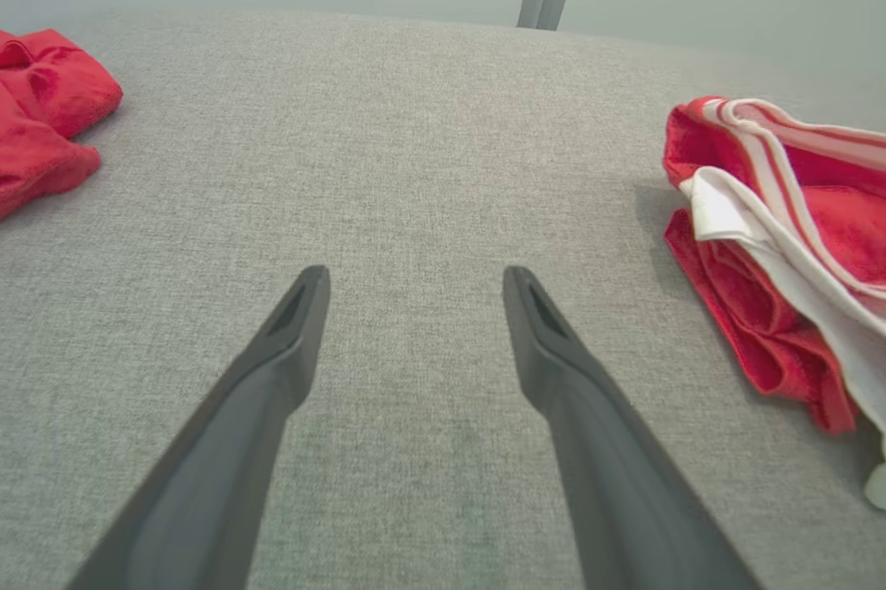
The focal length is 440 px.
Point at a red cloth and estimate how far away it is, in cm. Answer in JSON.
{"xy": [788, 362], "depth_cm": 14.4}
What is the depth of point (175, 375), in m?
0.145
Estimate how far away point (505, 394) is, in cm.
14.8
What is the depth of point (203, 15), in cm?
33.9
